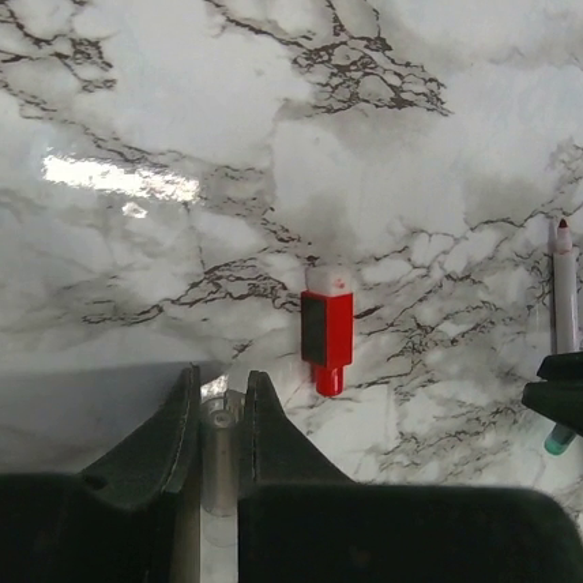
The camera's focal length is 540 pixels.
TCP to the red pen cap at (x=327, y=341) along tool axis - 1.7 centimetres
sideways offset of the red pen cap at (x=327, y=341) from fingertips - right by 2.9 centimetres
